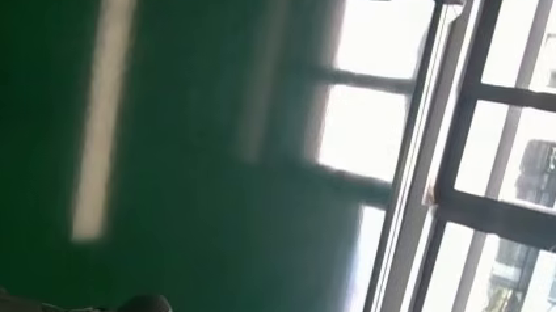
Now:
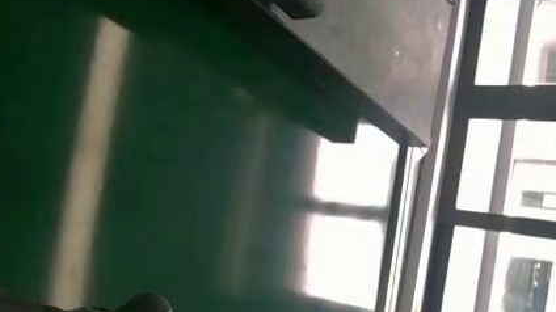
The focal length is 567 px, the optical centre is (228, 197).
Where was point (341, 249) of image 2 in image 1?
[371, 102]
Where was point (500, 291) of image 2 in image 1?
[515, 170]
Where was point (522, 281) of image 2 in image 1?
[539, 163]
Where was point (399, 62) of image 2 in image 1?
out of view
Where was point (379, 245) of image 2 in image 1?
[406, 103]
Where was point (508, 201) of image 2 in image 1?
[535, 79]
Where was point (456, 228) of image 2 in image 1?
[479, 103]
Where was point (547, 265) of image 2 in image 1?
out of view
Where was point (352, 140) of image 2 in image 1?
out of view
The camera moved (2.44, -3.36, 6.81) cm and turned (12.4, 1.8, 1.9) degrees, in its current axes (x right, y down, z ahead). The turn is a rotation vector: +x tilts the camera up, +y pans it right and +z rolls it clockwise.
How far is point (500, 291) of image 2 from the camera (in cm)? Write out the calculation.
Match in image 1: (515, 170)
Lens distortion: small
With the camera's turn undone = (515, 170) rotated by (-12.4, -1.8, -1.9) degrees = (497, 284)
Parallax in y = 284 - 291 = -7 px, too small to triangulate
Depth ≈ 237.2 cm
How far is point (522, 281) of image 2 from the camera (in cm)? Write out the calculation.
Match in image 1: (539, 163)
Lens distortion: small
With the camera's turn undone = (539, 163) rotated by (-12.4, -1.8, -1.9) degrees = (519, 276)
Parallax in y = 276 - 281 = -5 px, too small to triangulate
Depth ≈ 233.7 cm
